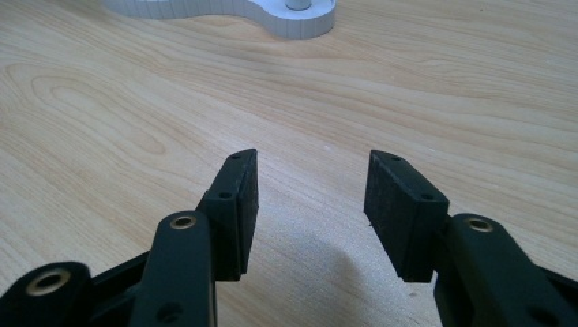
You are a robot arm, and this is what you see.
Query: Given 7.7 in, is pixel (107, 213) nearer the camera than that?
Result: yes
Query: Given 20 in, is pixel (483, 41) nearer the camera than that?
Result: yes
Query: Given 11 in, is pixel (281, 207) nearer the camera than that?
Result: yes
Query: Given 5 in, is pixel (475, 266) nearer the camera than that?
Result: yes
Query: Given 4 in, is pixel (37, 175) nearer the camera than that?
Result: no
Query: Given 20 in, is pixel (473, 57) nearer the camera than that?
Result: yes
